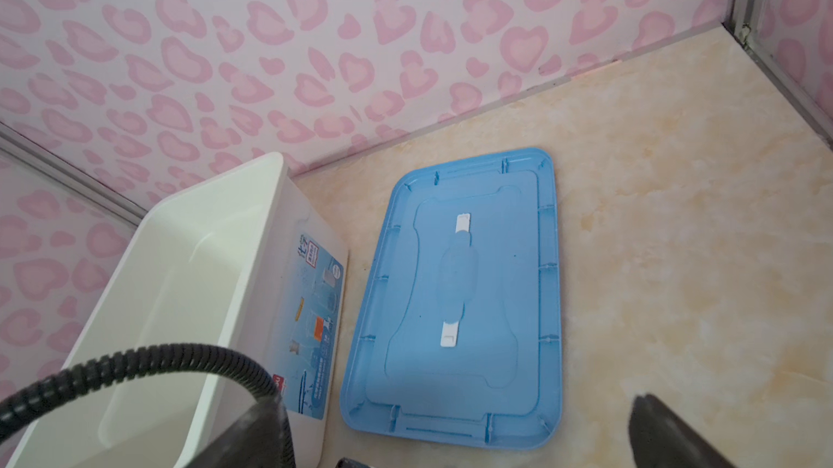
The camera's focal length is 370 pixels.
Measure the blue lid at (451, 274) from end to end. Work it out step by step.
Actual span ≈ 33.5 cm
Edges: (451, 162), (451, 443)
Span in the image = 443 - 162 = 281 px
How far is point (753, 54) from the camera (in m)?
0.507
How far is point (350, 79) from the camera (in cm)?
60.5
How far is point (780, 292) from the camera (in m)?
0.317
